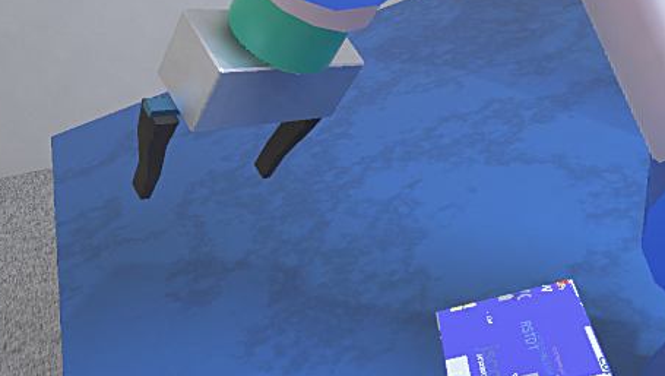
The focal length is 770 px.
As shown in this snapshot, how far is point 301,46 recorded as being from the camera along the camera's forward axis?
0.405 m

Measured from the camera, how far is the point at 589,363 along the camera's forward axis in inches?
12.04

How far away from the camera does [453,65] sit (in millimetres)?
1090

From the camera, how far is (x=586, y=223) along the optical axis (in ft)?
2.273

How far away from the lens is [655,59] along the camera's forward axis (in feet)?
1.063

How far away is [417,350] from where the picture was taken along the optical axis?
62.1 centimetres

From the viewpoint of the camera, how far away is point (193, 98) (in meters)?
0.422
